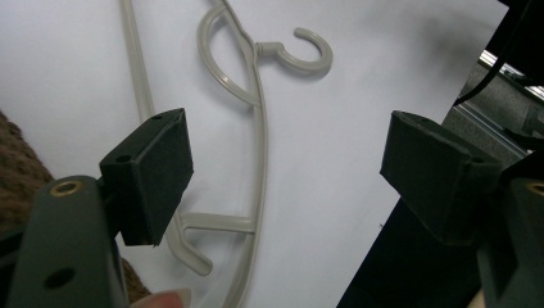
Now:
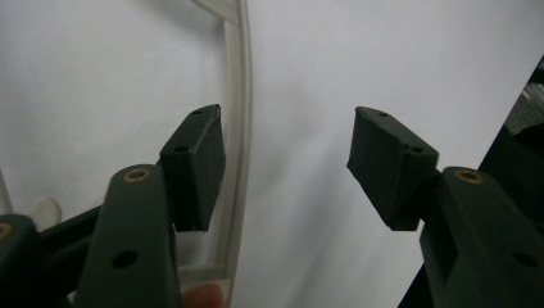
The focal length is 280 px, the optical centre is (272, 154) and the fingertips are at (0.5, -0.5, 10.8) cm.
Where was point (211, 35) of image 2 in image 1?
[246, 114]
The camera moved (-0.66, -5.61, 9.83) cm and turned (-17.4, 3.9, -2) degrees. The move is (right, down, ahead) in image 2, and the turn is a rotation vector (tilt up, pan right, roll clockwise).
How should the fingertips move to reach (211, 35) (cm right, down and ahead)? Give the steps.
In image 1: (246, 114)
Lens distortion: small, but there's too little parallax to triangulate reliably
Depth by eye ≈ 12.2 cm
Right of the camera = (x − centre x) × depth ÷ focal length = (211 − 272) × 12.2 ÷ 280 = -2.7 cm
Down from the camera = (y − centre y) × depth ÷ focal length = (35 − 154) × 12.2 ÷ 280 = -5.2 cm
From the fingertips = (right, down, depth) − fingertips = (-2.7, -5.2, 12.2) − (0.5, -0.5, 10.8) = (-3.2, -4.7, 1.4) cm
Between the fingers? no
